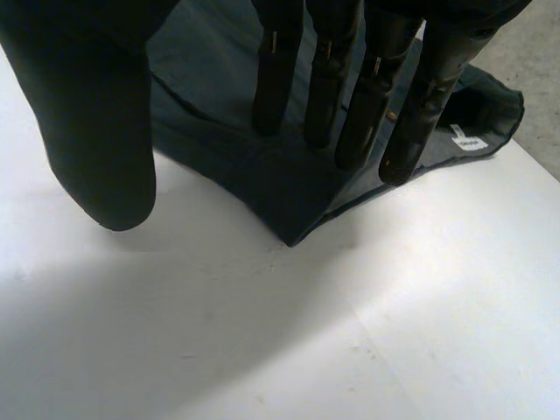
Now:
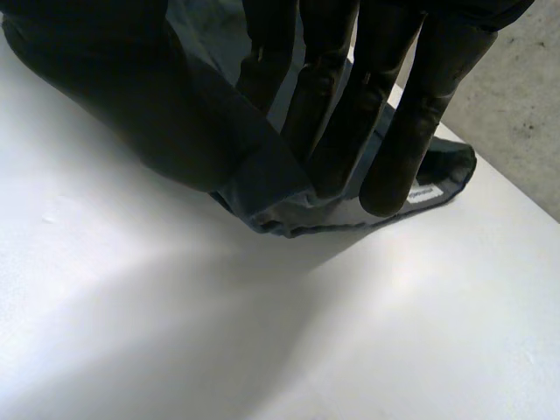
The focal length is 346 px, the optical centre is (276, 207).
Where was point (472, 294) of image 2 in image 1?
[510, 267]
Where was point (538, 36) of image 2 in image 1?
out of view
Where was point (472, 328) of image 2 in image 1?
[509, 301]
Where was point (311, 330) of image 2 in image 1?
[337, 274]
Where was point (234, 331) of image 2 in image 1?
[251, 262]
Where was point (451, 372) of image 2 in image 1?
[487, 342]
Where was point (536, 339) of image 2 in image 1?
out of view
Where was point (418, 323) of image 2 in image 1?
[452, 286]
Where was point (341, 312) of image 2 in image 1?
[370, 262]
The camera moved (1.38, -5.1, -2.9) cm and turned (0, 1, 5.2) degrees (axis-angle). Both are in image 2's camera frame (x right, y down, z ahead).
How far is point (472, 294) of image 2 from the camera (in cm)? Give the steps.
In image 1: (510, 267)
Lens distortion: small
Corrected for the turn = (510, 267) rotated by (0, -1, -5.2) degrees = (506, 245)
Parallax in y = 245 − 294 = -49 px
Pixels from centre = 245 − 207 = 38 px
Depth = (focal length × move down − pixels from centre × move ahead) / parallax = (346 × (-5.1) − 38 × (-2.9)) / (-49) = (-1764.6 − (-110.2)) / (-49) = -1654.4 / (-49) = 33.8 cm
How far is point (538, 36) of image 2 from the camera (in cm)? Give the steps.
In image 1: out of view, so can't triangulate
Depth ≈ 49.7 cm
